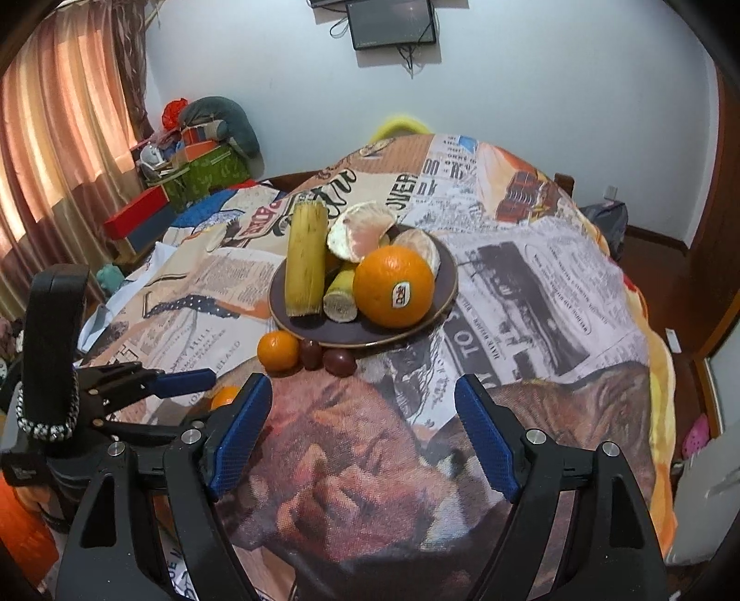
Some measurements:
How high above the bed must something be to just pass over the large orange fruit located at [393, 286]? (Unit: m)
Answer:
0.064
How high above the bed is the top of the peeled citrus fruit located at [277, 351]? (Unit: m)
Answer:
0.020
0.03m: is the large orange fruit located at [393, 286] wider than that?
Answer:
yep
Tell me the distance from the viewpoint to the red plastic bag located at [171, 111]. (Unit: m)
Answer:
1.290
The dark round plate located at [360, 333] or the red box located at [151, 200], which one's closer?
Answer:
dark round plate
